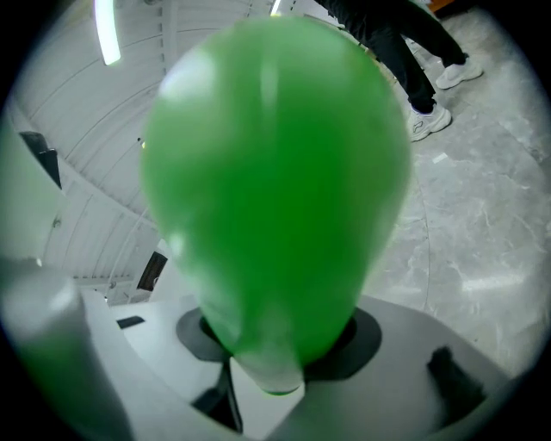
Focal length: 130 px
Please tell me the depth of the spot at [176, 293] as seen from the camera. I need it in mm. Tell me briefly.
From the viewpoint of this photo, the spot at [176, 293] is 217 mm away.
